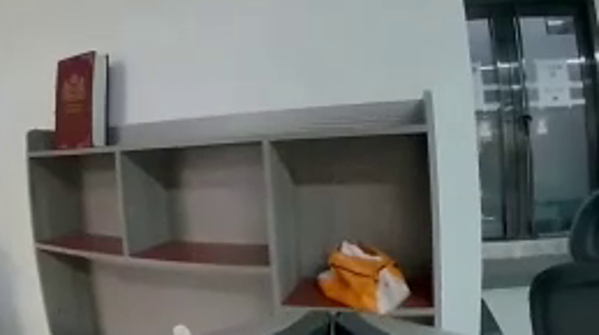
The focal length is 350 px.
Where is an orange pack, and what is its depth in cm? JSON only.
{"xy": [364, 278], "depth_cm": 51.9}
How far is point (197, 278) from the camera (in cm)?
71.5
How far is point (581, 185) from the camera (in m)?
3.019
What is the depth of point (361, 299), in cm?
50.6
